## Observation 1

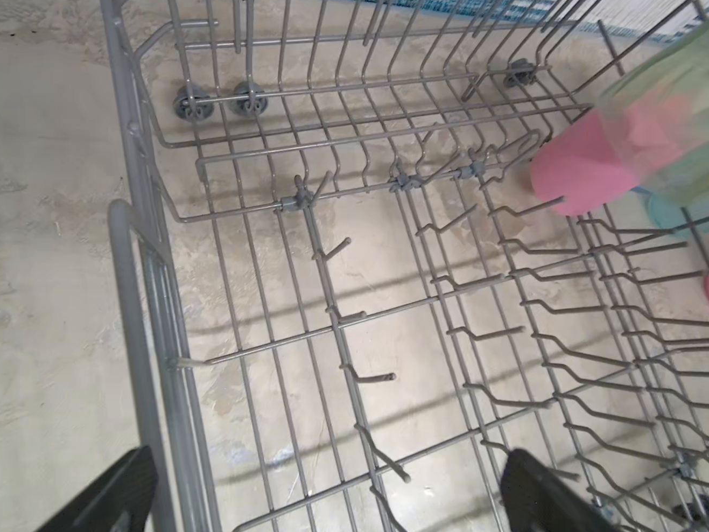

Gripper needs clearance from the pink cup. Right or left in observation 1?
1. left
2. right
1
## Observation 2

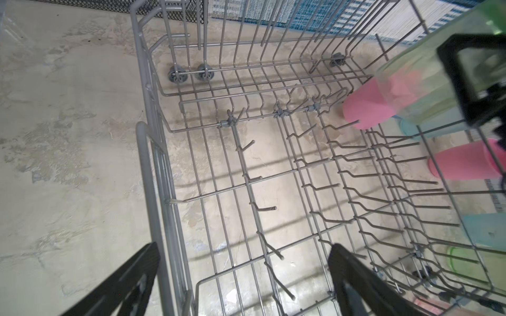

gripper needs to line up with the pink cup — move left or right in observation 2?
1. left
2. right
2
